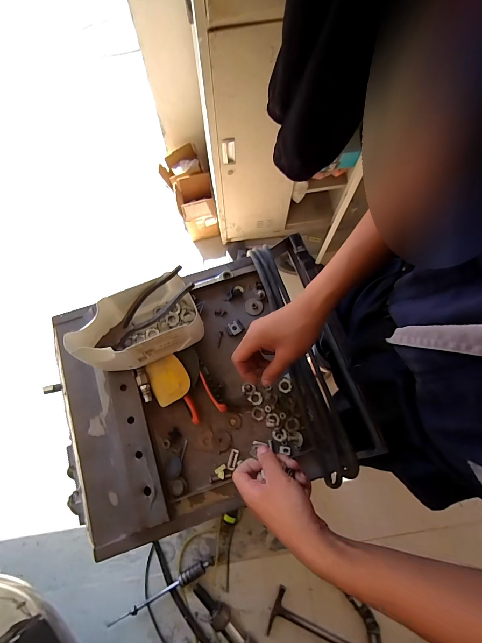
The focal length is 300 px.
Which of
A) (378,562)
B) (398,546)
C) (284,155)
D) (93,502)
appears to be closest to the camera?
(378,562)

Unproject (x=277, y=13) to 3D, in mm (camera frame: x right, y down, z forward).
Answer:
(84, -717, 727)

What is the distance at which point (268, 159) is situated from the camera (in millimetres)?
1127

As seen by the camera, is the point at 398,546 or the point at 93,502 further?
the point at 398,546

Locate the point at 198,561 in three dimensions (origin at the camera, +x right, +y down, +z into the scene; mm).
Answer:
(-166, 932, 1156)

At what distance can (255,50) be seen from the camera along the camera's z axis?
2.609 ft

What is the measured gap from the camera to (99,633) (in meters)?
1.065

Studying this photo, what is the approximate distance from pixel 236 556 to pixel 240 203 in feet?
4.736

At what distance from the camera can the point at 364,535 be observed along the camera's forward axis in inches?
46.43

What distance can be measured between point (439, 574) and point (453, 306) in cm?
24.3

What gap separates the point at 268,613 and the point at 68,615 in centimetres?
71.1

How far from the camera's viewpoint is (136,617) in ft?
3.646

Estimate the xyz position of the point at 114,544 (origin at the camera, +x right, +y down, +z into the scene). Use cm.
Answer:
(-17.9, 31.6, 41.9)

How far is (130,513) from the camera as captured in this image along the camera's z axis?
41.3cm

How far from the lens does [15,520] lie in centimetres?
125.5

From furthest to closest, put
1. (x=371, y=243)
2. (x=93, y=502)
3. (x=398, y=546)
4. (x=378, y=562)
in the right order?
(x=398, y=546)
(x=93, y=502)
(x=371, y=243)
(x=378, y=562)

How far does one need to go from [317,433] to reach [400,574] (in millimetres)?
200

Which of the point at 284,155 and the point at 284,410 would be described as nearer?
the point at 284,410

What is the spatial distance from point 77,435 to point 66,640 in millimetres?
829

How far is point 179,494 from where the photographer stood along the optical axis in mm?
433

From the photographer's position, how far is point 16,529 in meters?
1.235

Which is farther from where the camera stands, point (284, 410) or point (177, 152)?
point (177, 152)

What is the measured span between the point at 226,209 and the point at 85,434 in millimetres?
1116
